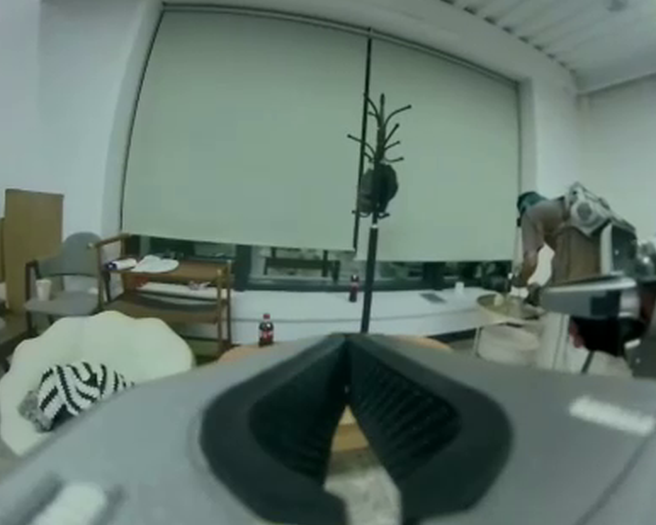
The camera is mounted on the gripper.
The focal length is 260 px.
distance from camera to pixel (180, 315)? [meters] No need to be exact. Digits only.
1.2
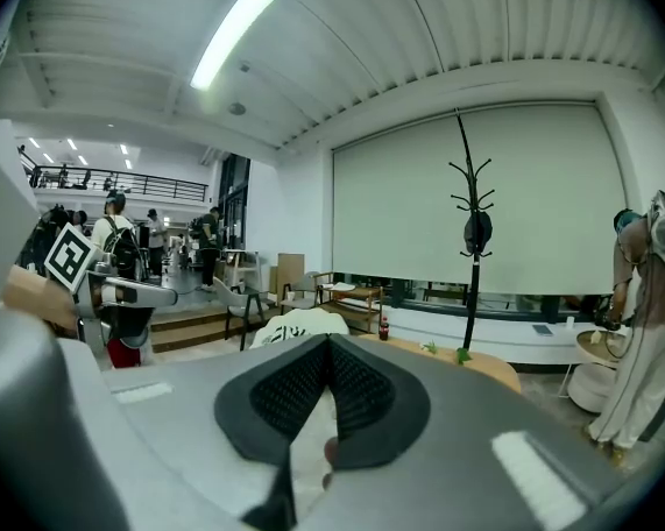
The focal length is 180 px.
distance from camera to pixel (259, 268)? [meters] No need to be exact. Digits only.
2.8
